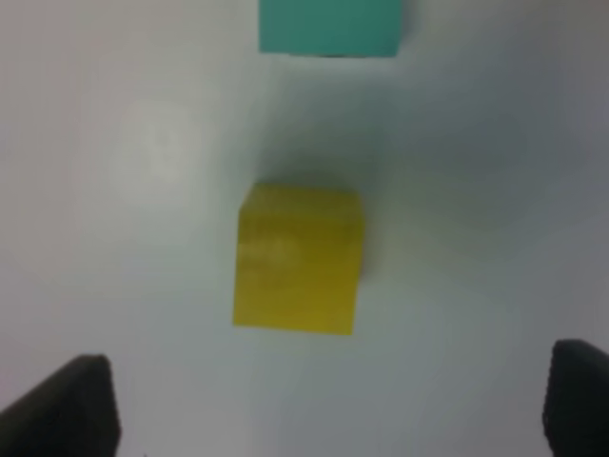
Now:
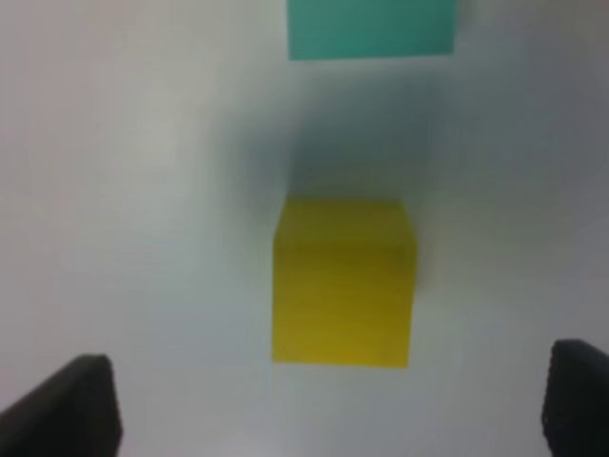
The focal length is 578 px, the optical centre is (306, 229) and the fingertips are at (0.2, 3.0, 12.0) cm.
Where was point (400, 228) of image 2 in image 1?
[350, 211]
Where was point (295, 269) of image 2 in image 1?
[257, 240]
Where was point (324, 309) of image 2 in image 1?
[281, 278]
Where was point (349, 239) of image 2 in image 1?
[305, 216]
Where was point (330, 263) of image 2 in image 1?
[288, 236]
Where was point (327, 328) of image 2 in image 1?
[283, 295]
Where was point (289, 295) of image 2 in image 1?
[251, 264]
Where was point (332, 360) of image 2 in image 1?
[286, 324]
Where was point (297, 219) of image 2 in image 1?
[261, 198]
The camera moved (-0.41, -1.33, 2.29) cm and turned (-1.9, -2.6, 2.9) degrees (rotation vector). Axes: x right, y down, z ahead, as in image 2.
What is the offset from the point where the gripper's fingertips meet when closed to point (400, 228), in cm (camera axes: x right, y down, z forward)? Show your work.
In image 1: (350, 211)
Lens distortion: small
Corrected for the turn = (350, 211) rotated by (1.9, 2.6, -2.9) degrees = (375, 189)
Shift in y = 189 - 228 = -39 px
Pixels from centre = 189 - 229 = -40 px
Depth = (focal length × move down - pixels from centre × move ahead) / shift = (578 × (-1.33) - (-40) × 2.29) / (-39) = (-768.74 - (-91.6)) / (-39) = -677.14 / (-39) = 17.4 cm
Right of the camera = (x - centre x) × depth / focal length = (400 - 306) × 17.4 / 578 = 2.8 cm
Down from the camera = (y - centre y) × depth / focal length = (228 - 229) × 17.4 / 578 = 0.0 cm
From the fingertips = (right, down, depth) - fingertips = (2.8, 0.0, 17.4) - (0.2, 3.0, 12.0) = (2.6, -3.0, 5.4) cm
Would the fingertips close on that exact spot? no
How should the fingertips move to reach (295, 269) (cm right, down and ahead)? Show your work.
In image 1: (257, 240)
Lens distortion: small
Corrected for the turn = (257, 240) rotated by (1.9, 2.6, -2.9) degrees = (283, 223)
Shift in y = 223 - 269 = -46 px
Pixels from centre = 223 - 229 = -6 px
Depth = (focal length × move down - pixels from centre × move ahead) / shift = (578 × (-1.33) - (-6) × 2.29) / (-46) = (-768.74 - (-13.74)) / (-46) = -755 / (-46) = 16.4 cm
Right of the camera = (x - centre x) × depth / focal length = (295 - 306) × 16.4 / 578 = -0.3 cm
Down from the camera = (y - centre y) × depth / focal length = (269 - 229) × 16.4 / 578 = 1.1 cm
From the fingertips = (right, down, depth) - fingertips = (-0.3, 1.1, 16.4) - (0.2, 3.0, 12.0) = (-0.5, -1.9, 4.4) cm
Would the fingertips close on that exact spot? no
